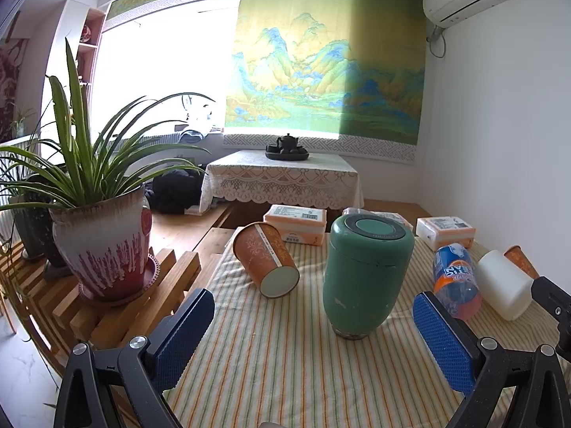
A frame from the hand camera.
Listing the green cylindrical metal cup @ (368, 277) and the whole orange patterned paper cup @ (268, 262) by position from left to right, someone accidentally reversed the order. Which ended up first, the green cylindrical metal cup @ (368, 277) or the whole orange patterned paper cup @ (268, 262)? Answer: the green cylindrical metal cup
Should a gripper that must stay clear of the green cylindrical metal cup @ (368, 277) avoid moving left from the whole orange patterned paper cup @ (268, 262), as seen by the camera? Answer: no
